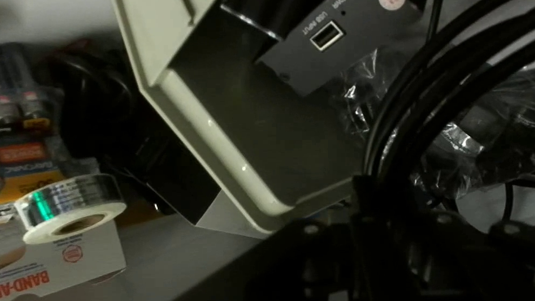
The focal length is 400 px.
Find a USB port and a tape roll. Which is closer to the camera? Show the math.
USB port: at (327, 35), depth ≈ 16.9 cm
Tape roll: at (70, 205), depth ≈ 24.4 cm
Depths: 16.9 < 24.4
Closer: USB port
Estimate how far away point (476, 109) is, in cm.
26.9
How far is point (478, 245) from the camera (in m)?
0.106
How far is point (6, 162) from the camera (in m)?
0.236
